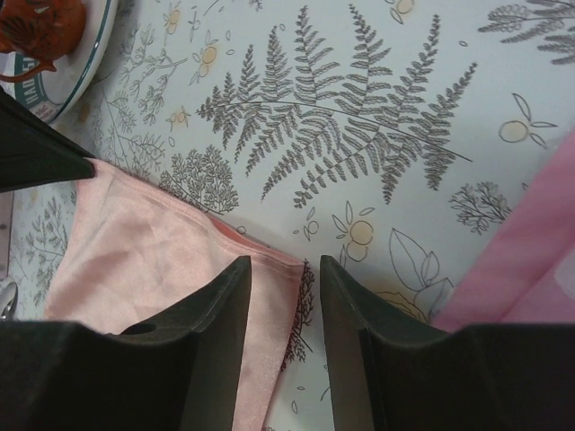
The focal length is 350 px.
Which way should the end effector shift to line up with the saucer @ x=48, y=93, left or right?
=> left
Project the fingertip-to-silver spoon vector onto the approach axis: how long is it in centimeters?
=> 9.5 centimetres
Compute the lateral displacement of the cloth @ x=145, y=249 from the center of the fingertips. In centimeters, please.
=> 9.5 centimetres to the left
